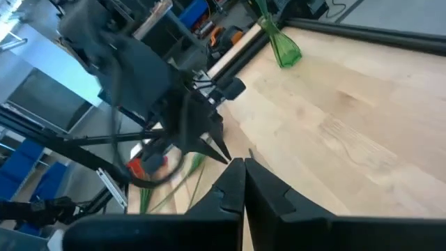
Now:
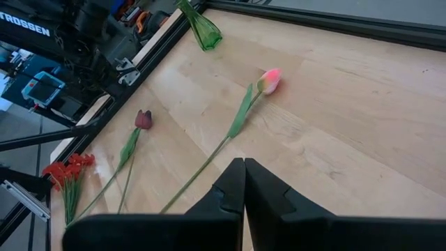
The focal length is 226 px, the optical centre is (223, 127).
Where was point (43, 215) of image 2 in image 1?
[122, 203]
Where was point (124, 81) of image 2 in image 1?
[199, 92]
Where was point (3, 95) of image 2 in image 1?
[98, 95]
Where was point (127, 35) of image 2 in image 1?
[199, 47]
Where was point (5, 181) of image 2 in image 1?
[99, 168]
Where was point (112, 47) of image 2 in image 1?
[186, 57]
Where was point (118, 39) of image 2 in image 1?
[192, 50]
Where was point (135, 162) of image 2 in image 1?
[205, 169]
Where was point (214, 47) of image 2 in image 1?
[292, 64]
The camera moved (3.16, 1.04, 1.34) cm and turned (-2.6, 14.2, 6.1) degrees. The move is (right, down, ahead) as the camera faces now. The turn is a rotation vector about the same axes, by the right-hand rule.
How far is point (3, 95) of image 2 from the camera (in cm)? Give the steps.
In image 1: (98, 95)
Lens distortion: small
With the camera's turn undone = (98, 95) rotated by (2.6, -14.2, -6.1) degrees = (6, 97)
Disparity in x = 6 - 3 = 3 px, too small to triangulate
Estimated depth ≈ 202.9 cm
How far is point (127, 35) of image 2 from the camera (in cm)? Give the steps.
In image 1: (199, 47)
Lens distortion: small
With the camera's turn undone = (199, 47) rotated by (2.6, -14.2, -6.1) degrees = (129, 36)
Disparity in x = 129 - 127 = 2 px, too small to triangulate
Estimated depth ≈ 247.5 cm
